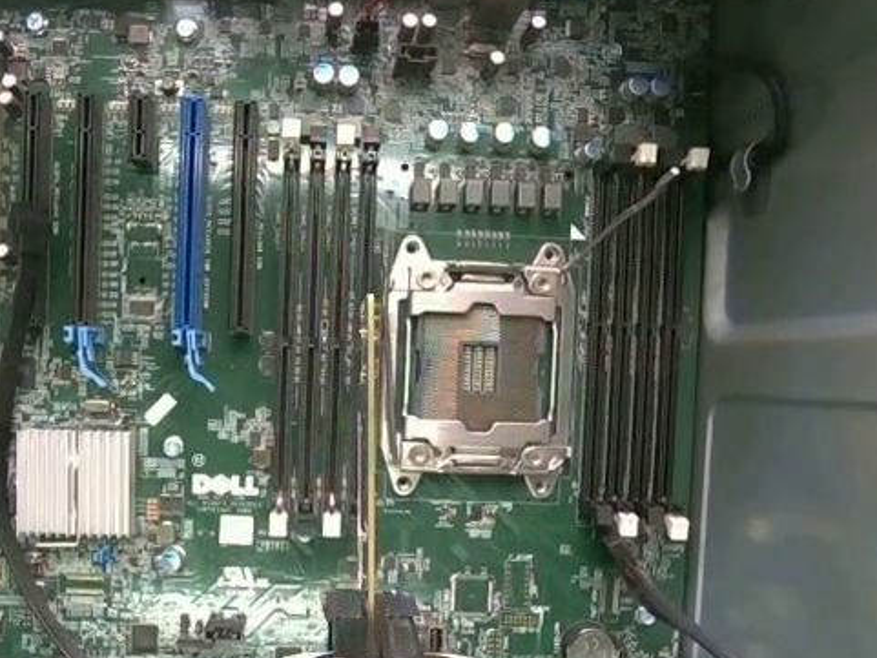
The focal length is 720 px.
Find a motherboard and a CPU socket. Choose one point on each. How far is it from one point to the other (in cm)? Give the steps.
Motherboard: at (309, 369), depth ≈ 28.6 cm
CPU socket: at (478, 332), depth ≈ 28.7 cm
Gap across the image ≈ 6.9 cm
Depth gap = 28.7 − 28.6 = 0.1 cm
Distance = √(gap across the image² + depth gap²) = √(6.9² + 0.1²) = 6.9 cm
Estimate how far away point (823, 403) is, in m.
0.224
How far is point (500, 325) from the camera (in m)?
0.287
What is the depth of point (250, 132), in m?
0.281
